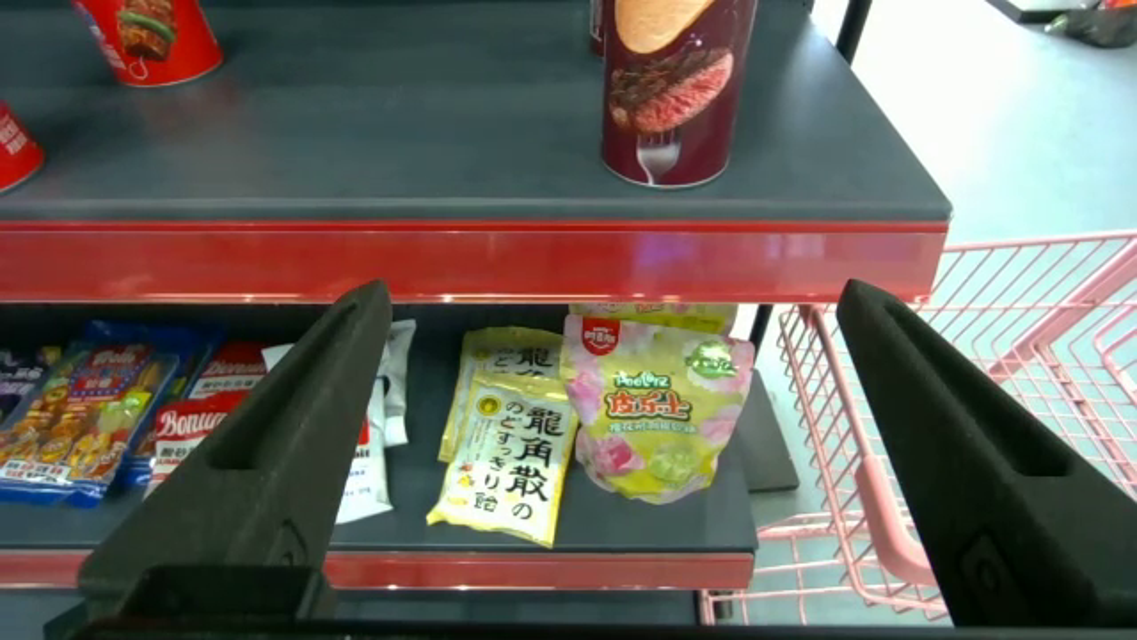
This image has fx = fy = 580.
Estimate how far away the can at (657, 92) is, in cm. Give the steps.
Real size ≈ 5.8 cm
Edges: (605, 92), (738, 94)
Size in the image = √((738 − 605)² + (94 − 92)²) = 133 px
Distance from the camera = focal length × real size / size in the image = 580 × 5.8 / 133 = 25.3 cm
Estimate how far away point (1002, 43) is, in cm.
268.5
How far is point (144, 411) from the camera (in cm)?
65.7
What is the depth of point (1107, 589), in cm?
6.4
